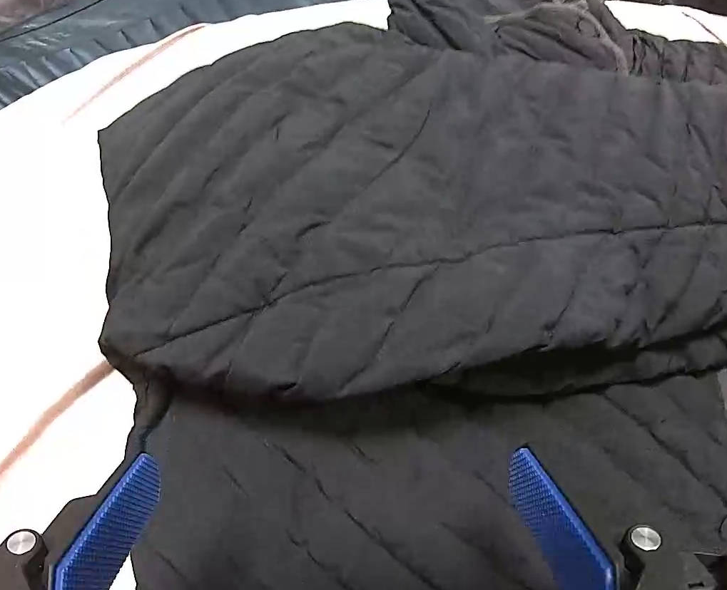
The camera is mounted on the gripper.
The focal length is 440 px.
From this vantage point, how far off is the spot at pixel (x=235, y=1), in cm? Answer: 74.8 centimetres
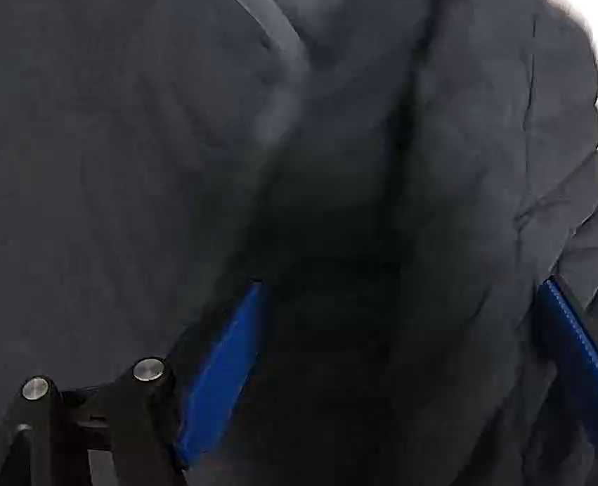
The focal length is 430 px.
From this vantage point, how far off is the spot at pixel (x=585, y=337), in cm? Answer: 8.0 centimetres
